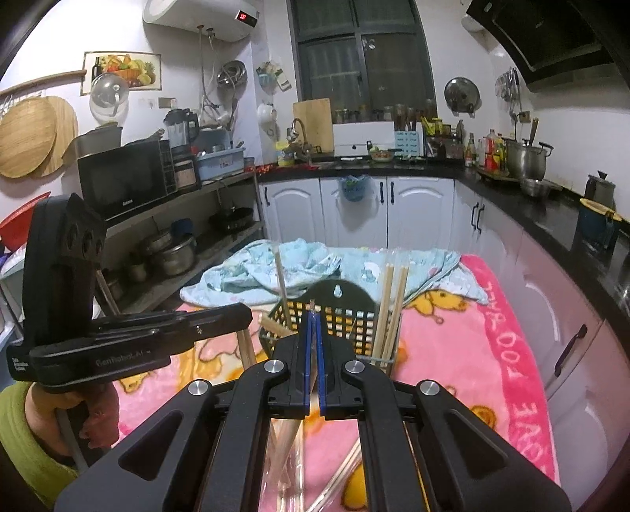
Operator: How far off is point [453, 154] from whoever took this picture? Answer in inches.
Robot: 55.8
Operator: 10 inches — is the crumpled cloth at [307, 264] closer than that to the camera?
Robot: no
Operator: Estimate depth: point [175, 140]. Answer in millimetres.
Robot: 968
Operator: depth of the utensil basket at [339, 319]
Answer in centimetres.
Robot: 33.6
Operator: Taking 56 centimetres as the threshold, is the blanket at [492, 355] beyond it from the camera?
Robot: no
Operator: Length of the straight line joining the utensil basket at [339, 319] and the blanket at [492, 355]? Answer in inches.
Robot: 11.4
